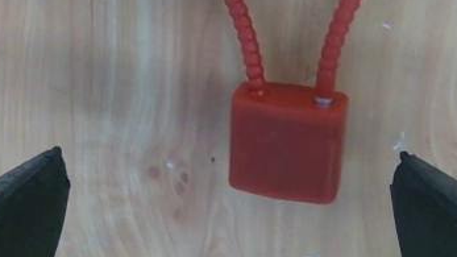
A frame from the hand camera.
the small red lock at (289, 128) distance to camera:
6 in
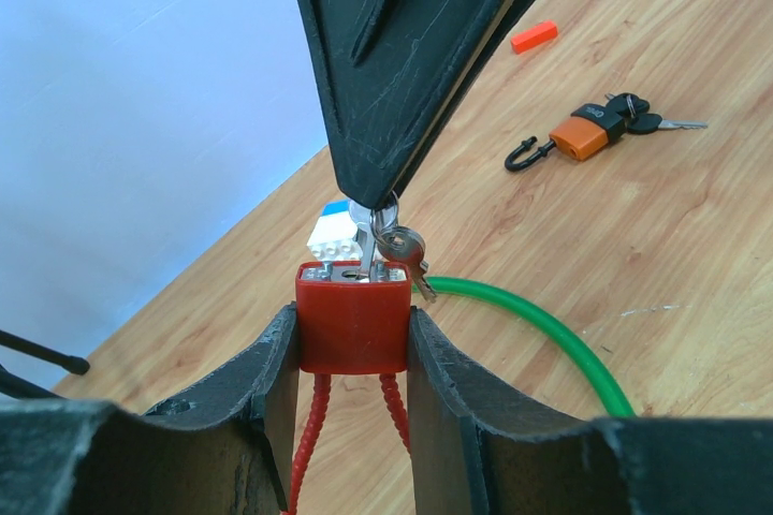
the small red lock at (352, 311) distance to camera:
5 in
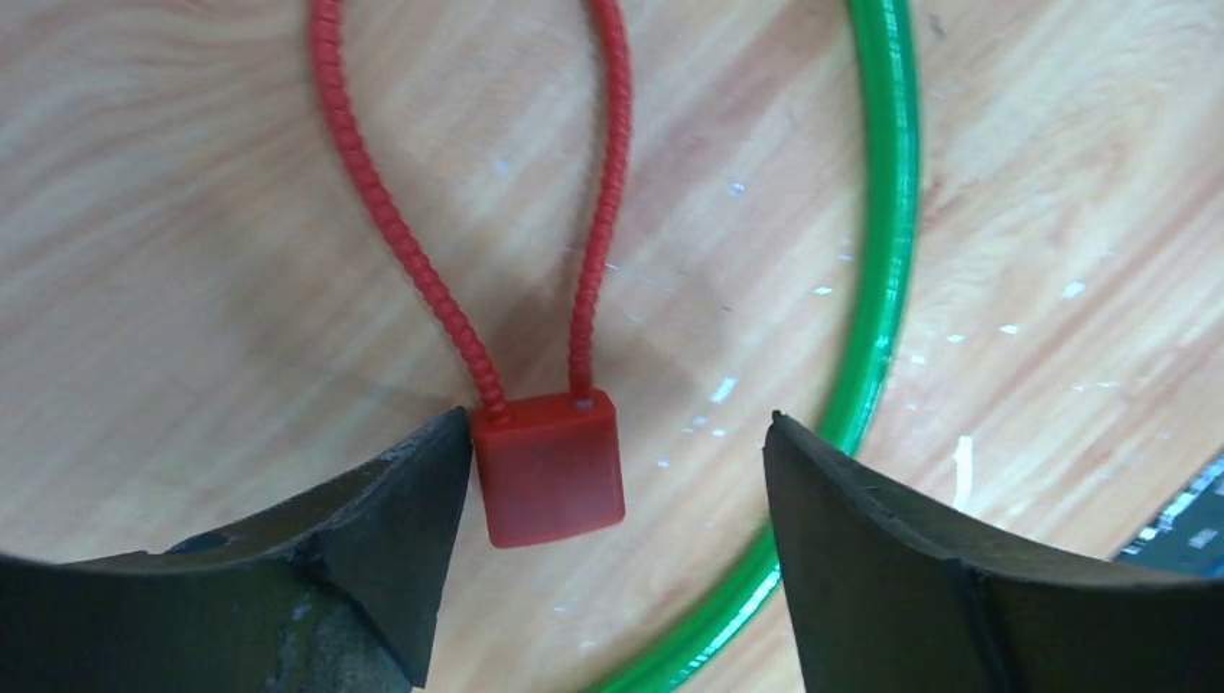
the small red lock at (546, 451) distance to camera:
6 in
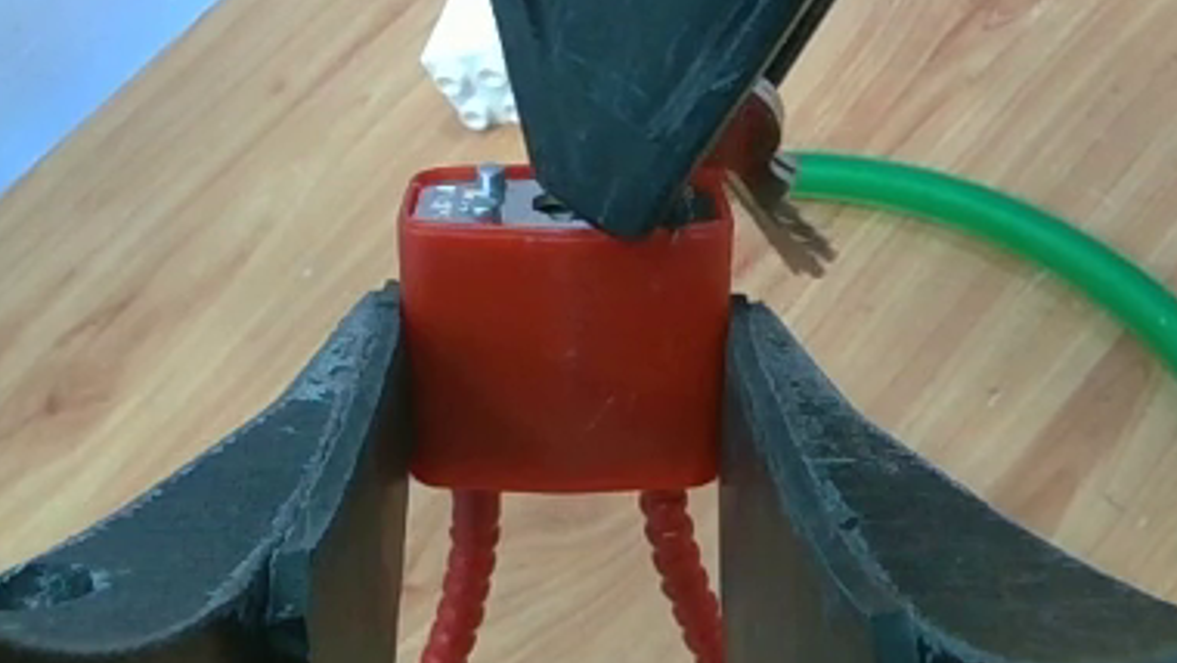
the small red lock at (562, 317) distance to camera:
5 in
